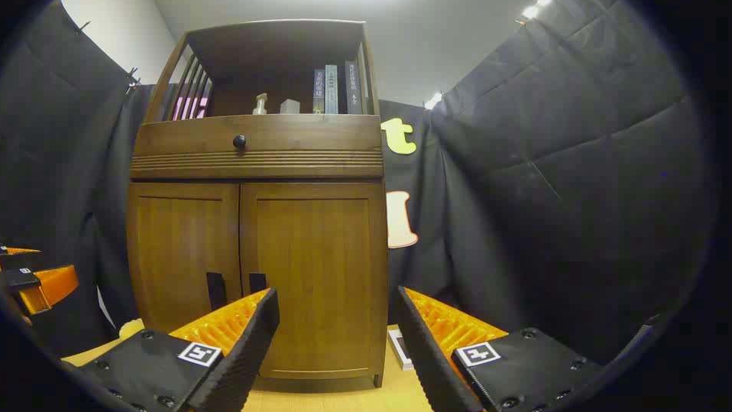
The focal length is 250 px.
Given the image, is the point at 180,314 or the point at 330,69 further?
the point at 330,69

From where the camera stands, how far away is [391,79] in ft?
5.076

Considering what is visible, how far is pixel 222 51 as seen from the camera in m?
0.561

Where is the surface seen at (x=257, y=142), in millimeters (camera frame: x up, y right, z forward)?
(134, -202, 413)

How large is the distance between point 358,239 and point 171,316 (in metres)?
0.431

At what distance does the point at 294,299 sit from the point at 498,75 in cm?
118.2

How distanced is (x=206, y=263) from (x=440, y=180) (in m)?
1.212

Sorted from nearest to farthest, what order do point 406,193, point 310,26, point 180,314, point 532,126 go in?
1. point 180,314
2. point 310,26
3. point 532,126
4. point 406,193

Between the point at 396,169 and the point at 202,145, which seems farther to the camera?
the point at 396,169

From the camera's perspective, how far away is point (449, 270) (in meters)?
1.198

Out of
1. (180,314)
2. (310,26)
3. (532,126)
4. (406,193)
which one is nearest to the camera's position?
(180,314)

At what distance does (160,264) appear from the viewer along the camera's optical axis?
0.341 metres

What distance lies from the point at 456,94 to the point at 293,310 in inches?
53.16

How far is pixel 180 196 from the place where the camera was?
36.5 cm

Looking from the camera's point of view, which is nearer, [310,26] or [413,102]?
[310,26]

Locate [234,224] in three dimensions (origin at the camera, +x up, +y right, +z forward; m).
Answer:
(-0.041, -0.232, 0.389)

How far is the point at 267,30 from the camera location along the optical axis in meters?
0.514

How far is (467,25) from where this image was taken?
1330mm

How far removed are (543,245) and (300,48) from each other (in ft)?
3.626

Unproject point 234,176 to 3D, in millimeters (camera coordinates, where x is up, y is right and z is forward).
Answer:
(58, -235, 392)

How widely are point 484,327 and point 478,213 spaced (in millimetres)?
1049

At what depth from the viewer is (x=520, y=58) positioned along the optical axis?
675 millimetres

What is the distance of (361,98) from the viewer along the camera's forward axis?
609mm
